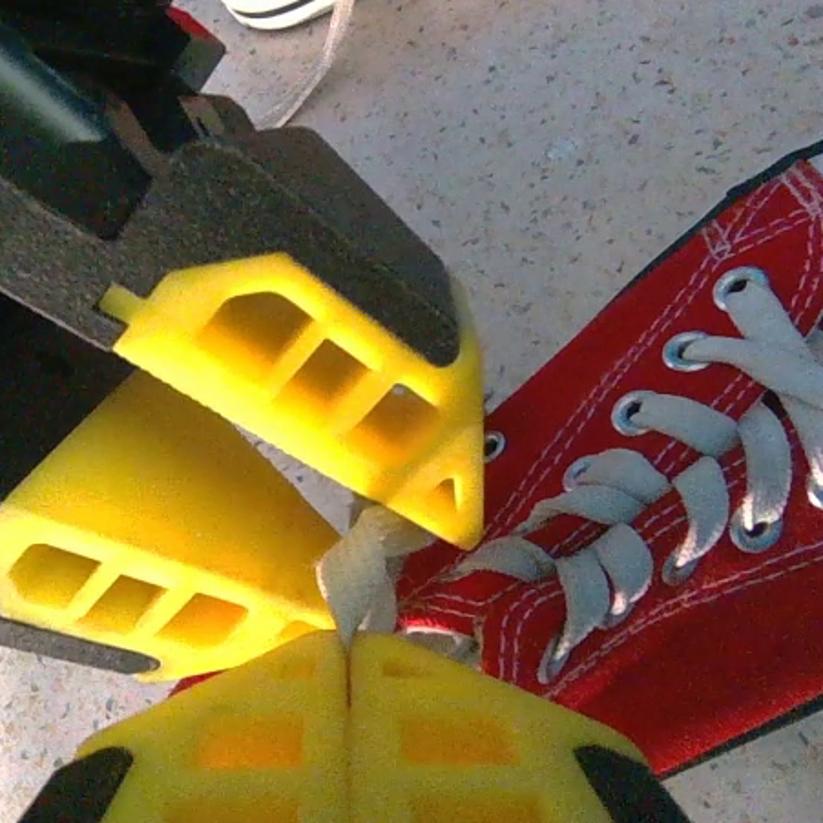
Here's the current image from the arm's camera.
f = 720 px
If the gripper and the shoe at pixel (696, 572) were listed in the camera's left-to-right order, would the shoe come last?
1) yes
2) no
1
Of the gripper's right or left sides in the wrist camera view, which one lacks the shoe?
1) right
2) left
2
